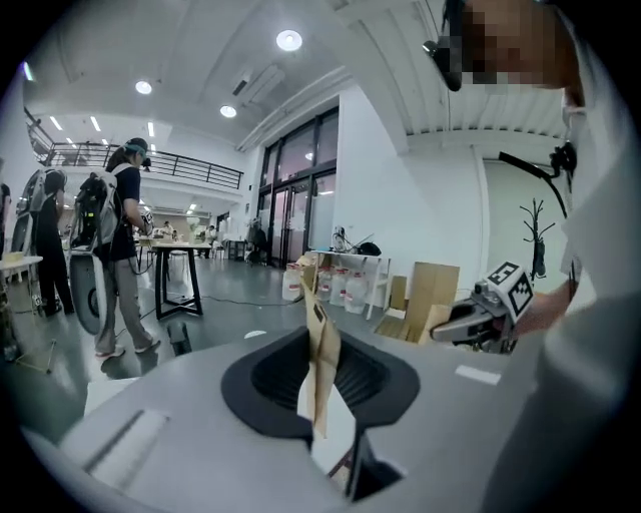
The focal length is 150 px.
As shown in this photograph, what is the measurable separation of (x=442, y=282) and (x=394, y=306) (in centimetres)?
76.2

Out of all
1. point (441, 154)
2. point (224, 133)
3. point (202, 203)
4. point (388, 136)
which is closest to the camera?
point (441, 154)

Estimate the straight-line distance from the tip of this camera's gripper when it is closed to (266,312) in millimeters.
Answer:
1830

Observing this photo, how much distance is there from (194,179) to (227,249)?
2.92 meters

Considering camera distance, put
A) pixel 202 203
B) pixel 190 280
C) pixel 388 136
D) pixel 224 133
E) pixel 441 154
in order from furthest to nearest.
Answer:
pixel 202 203 → pixel 224 133 → pixel 190 280 → pixel 388 136 → pixel 441 154

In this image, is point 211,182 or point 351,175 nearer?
point 351,175

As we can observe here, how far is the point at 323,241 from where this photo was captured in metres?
3.47

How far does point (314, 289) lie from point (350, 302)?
2.287 ft

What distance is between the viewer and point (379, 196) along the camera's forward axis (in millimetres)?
2266

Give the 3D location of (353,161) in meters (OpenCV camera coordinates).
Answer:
(0.683, -1.723, 2.531)

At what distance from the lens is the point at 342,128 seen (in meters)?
2.65

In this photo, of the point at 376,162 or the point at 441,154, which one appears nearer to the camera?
the point at 441,154

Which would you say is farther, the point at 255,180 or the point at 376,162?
the point at 255,180

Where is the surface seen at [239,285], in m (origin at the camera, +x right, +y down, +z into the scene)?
(-1.409, 0.576, 2.583)

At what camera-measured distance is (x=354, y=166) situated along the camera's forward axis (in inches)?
99.39

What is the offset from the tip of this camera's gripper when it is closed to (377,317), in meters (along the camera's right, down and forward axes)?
(0.758, 0.748, 1.644)

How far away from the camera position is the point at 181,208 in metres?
5.79

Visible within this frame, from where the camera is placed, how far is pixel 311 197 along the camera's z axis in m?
3.66

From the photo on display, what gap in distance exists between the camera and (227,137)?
4.77 metres

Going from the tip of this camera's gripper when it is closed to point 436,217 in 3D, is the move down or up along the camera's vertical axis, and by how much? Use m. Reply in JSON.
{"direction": "up", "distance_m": 0.552}

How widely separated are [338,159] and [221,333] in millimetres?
3316

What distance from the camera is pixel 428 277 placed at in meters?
1.80

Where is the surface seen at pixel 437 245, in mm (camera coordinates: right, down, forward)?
(1655, -108, 1752)

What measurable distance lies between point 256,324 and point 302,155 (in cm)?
436.2

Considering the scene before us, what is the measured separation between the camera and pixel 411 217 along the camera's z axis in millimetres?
1971

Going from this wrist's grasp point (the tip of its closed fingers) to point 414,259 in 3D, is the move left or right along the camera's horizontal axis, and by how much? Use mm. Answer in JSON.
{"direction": "right", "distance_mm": 1398}

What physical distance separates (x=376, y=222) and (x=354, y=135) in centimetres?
184.6
